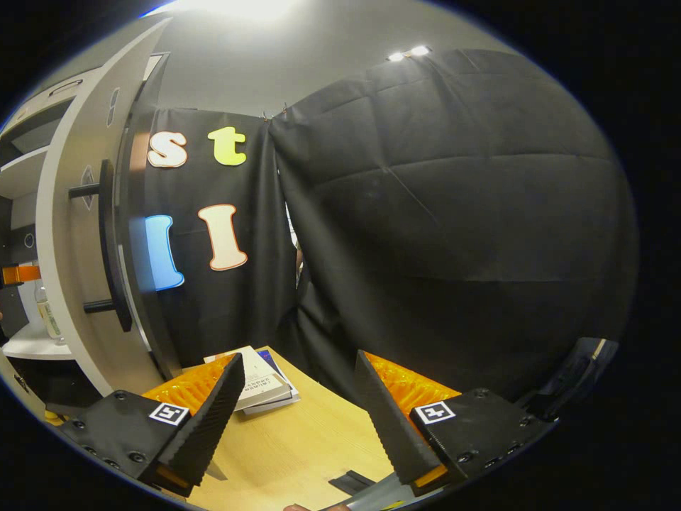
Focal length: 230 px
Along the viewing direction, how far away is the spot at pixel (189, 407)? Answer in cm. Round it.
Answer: ~6 cm
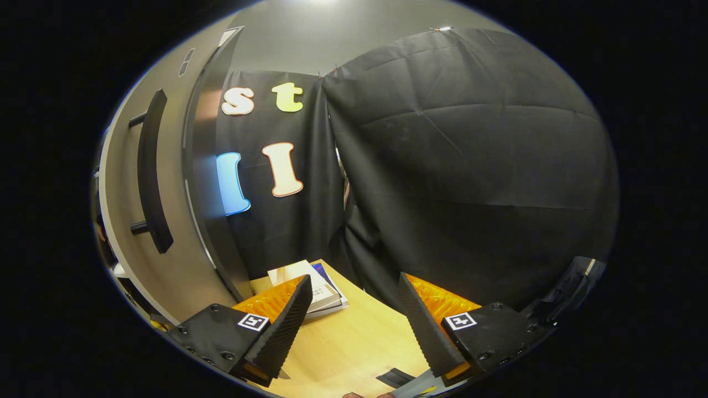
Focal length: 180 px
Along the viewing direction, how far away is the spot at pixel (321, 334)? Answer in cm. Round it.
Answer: ~38 cm
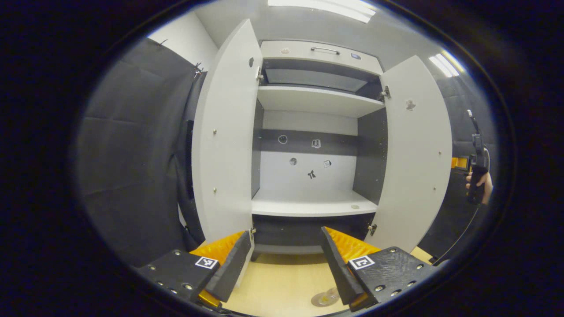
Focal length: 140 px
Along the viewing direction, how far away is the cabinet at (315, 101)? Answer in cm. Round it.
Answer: ~52 cm
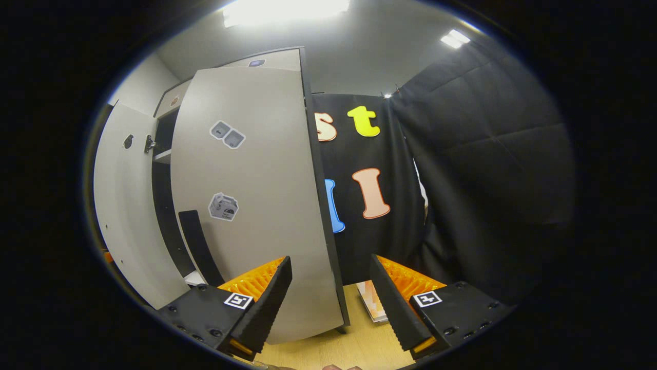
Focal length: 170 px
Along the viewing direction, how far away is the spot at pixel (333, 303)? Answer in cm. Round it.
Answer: ~29 cm
